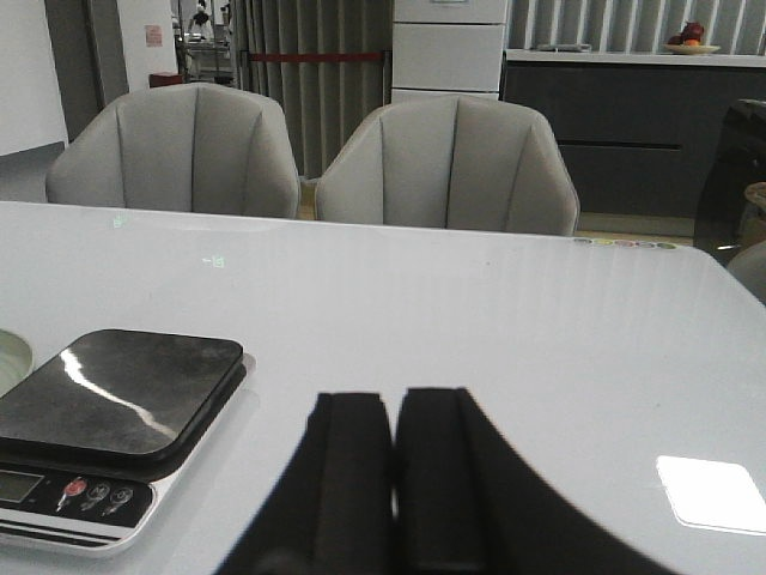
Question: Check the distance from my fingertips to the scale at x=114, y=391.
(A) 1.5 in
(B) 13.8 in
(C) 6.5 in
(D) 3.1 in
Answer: B

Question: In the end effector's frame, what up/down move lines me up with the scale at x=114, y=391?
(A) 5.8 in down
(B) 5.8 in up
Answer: A

